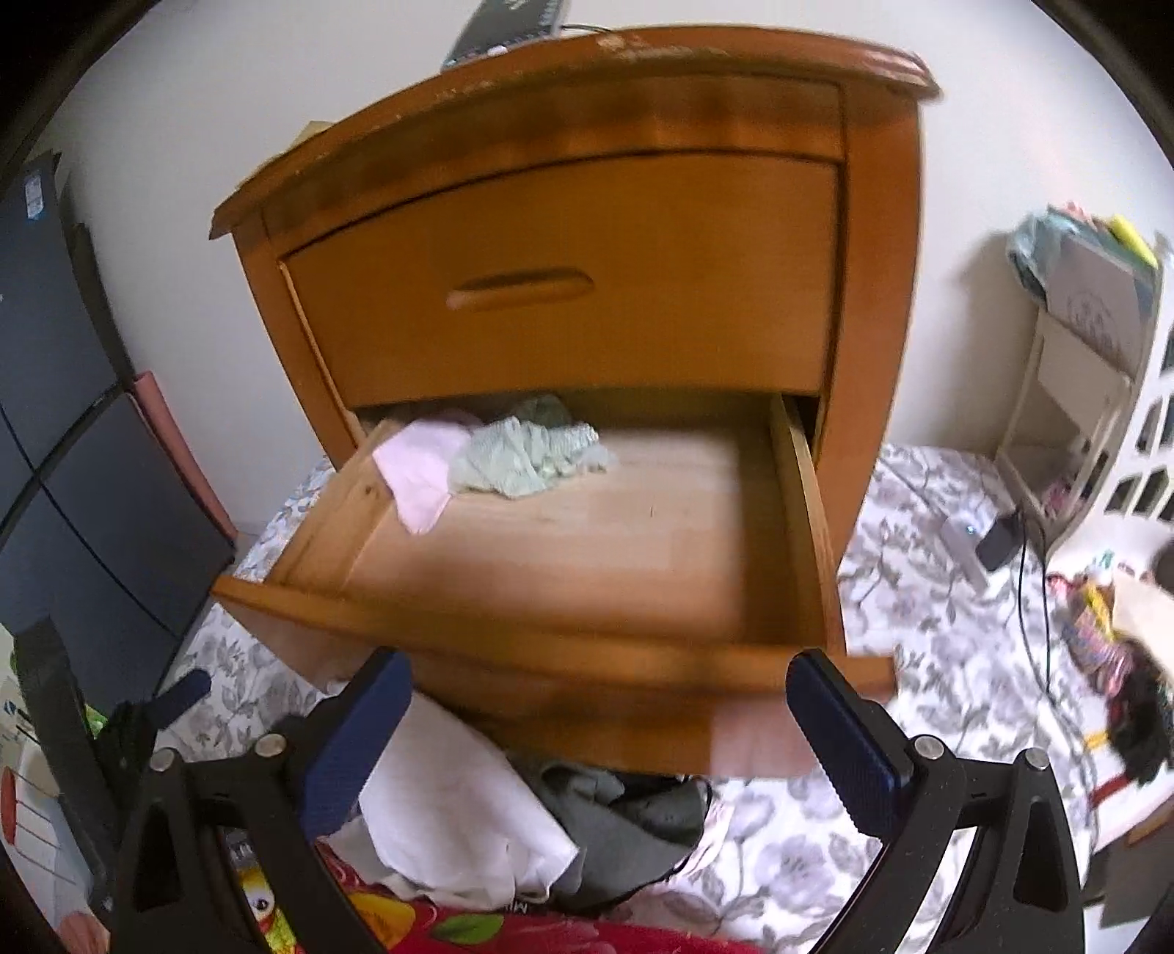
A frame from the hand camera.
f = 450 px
> What width must the gripper clear to close on the grey garment seen at (519, 455)?
A: 6.7 cm
B: 10.6 cm
A: 6.7 cm
> What would a ruler say the grey garment seen at (519, 455) is, lengthwise?
A: 21.6 cm
B: 62.1 cm
C: 36.6 cm
D: 12.8 cm
D: 12.8 cm
> What's farther from the viewpoint: the white cloth seen at (458, 829) or the floral sheet seen at (780, 859)?
A: the floral sheet
B: the white cloth
A: the floral sheet
